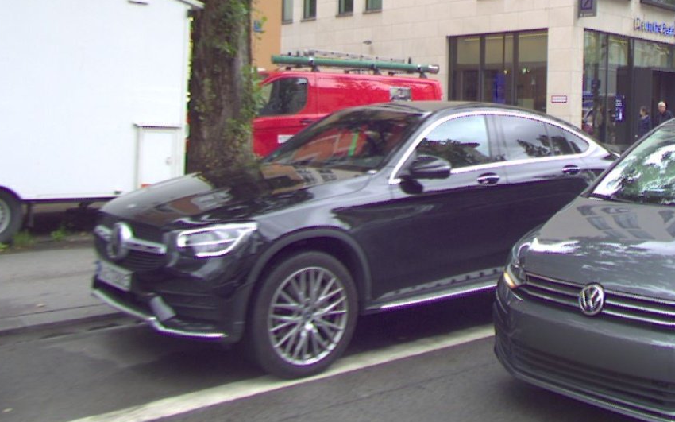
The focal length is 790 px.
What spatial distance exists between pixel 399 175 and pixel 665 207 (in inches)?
65.0

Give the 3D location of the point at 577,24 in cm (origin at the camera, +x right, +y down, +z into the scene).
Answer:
(724, -535, 2279)

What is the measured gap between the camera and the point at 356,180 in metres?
5.00

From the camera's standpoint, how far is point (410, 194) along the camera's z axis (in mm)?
5115

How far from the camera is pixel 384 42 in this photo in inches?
1183

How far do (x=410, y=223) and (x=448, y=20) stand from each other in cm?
2318

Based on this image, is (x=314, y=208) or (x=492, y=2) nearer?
(x=314, y=208)

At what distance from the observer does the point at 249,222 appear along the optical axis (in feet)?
14.8

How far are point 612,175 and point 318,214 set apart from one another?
1911mm

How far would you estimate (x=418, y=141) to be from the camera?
5299 millimetres

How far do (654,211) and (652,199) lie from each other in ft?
1.15

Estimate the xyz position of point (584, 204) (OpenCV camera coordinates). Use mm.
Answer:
(1494, -31, 4682)

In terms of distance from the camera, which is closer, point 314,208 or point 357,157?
point 314,208

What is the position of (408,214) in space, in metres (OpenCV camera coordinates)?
(0.46, 0.02, 5.04)

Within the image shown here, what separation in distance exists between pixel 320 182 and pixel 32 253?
13.9 feet

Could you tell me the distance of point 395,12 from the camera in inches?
1158

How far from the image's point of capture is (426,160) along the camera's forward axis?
517 centimetres

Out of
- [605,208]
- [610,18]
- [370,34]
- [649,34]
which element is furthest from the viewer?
[370,34]

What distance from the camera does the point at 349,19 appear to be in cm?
3171

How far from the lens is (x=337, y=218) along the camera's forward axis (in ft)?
15.7

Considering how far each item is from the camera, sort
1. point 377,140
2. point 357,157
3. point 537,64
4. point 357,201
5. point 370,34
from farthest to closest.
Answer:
point 537,64 → point 370,34 → point 377,140 → point 357,157 → point 357,201

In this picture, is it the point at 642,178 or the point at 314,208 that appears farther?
the point at 642,178

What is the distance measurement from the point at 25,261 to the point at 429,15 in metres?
22.4
